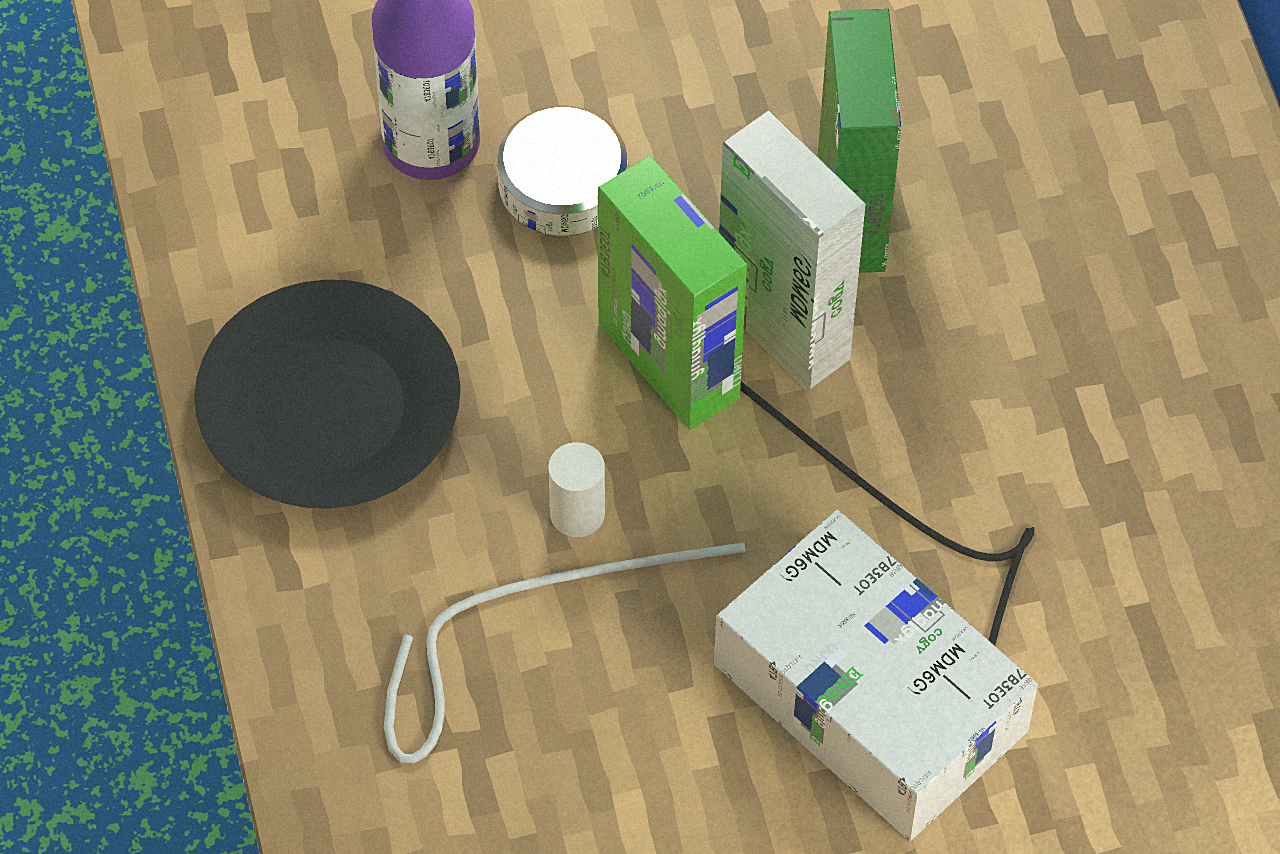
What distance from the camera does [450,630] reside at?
252.5 centimetres

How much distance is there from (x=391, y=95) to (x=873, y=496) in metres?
0.404

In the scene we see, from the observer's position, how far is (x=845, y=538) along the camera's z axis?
2.482 meters

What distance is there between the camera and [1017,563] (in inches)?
100.23

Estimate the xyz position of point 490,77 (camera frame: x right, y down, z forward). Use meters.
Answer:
(-0.100, -0.235, 2.733)

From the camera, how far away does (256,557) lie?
8.366 feet

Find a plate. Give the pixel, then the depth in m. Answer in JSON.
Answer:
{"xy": [327, 394], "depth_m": 2.604}

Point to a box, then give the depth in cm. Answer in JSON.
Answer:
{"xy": [670, 292], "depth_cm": 248.7}

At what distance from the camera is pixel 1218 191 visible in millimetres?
2691

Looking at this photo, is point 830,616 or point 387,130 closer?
point 830,616

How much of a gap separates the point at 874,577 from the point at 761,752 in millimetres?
128

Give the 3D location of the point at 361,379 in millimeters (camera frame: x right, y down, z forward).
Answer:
(-179, -30, 2610)

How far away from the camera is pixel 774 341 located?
260.5cm

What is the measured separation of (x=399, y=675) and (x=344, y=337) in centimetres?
24.6

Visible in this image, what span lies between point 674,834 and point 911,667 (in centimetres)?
17.6

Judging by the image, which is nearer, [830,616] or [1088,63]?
[830,616]

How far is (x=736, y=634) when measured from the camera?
8.041 feet

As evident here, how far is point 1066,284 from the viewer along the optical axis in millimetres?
2654
